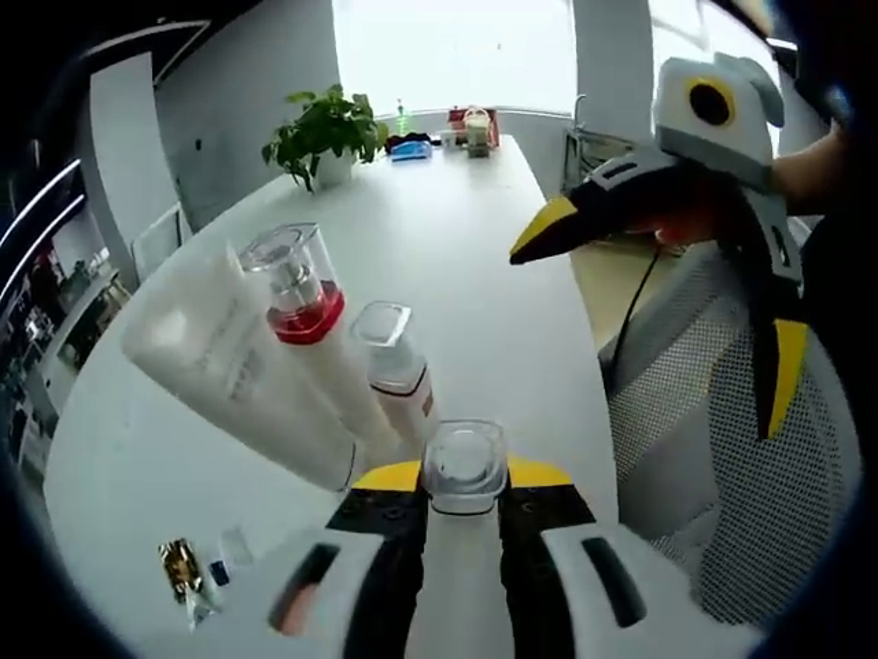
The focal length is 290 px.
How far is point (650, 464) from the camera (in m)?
0.180
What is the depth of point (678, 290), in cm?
18.3
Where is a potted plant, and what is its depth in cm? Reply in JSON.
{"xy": [336, 129], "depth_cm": 61.5}
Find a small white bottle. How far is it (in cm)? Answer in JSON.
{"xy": [398, 371], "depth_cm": 14.2}
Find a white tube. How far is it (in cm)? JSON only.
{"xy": [199, 335], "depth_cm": 7.0}
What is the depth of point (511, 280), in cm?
35.5
